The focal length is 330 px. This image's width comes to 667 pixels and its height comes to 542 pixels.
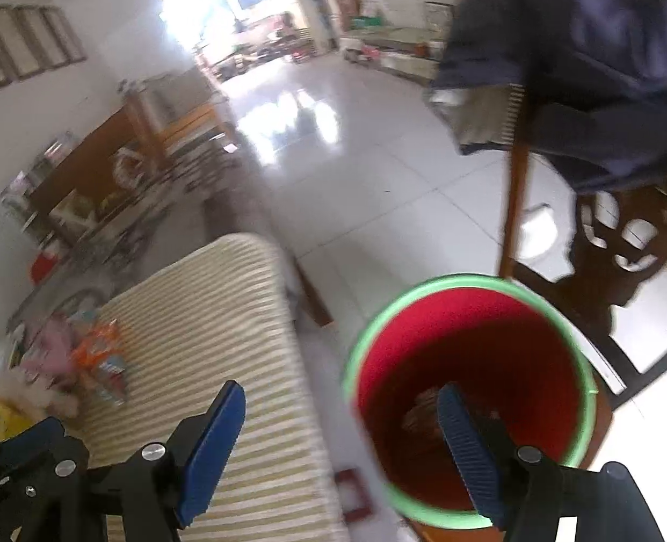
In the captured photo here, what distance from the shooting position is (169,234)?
463mm

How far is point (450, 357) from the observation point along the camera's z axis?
1.364 feet

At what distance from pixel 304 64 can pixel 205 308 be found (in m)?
4.665

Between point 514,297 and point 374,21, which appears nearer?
point 514,297

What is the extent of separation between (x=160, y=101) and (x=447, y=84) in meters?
3.218

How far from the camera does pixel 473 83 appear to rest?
361mm

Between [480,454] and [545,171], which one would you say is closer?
[480,454]

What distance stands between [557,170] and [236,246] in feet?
1.418

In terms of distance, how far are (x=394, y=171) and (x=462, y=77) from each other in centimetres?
132.0

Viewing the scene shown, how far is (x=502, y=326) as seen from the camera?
348mm

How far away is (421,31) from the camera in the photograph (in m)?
2.257

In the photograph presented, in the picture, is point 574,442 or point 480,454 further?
point 574,442

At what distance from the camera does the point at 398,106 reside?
217.1cm

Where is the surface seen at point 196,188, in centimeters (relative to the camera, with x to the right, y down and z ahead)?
(-23.8, -14.8, 53.2)

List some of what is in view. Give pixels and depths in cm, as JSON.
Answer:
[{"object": "red bucket", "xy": [475, 351], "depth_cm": 40.2}, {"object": "wooden chair", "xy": [609, 243], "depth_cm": 33.0}]

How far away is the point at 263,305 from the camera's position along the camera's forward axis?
0.979ft

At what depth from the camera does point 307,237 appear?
1.526m

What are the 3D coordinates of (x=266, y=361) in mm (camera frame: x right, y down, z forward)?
(-55, 74, 259)
